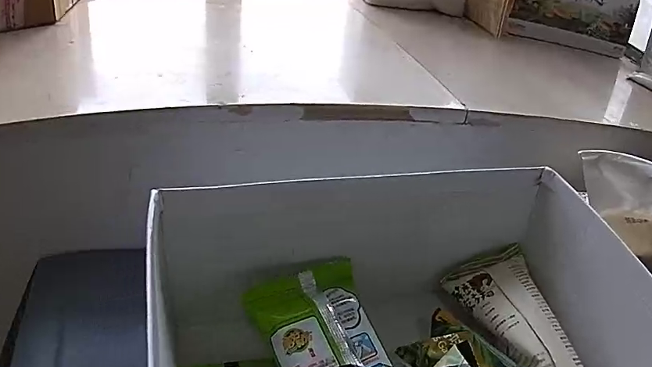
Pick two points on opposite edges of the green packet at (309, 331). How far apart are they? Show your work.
Actual span ~ 6.4 cm
Edge pixels: (271, 347), (363, 309)
Span in the image = sqrt((363 - 271)**2 + (347 - 309)**2) = 100 px
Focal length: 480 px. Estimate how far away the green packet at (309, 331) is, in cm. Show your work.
Depth = focal length * actual span / span in the image = 480 * 6.4 / 100 = 30.7 cm
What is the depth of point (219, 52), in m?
0.43
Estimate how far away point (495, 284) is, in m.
0.34
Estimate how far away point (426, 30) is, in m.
0.58
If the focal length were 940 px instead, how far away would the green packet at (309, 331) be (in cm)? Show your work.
Depth = focal length * actual span / span in the image = 940 * 6.4 / 100 = 60.2 cm
